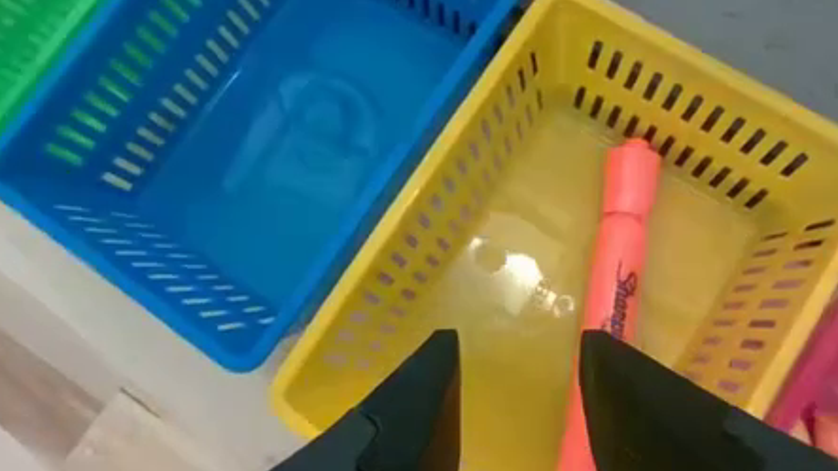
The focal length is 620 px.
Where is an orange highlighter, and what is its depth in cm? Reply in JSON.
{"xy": [634, 163], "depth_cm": 21.1}
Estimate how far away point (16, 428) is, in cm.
23.1
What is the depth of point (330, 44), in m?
0.249
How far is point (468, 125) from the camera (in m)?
0.178
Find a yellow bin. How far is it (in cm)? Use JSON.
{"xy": [470, 263], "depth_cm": 22.5}
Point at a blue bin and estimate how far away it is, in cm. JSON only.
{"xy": [214, 144], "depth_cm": 24.5}
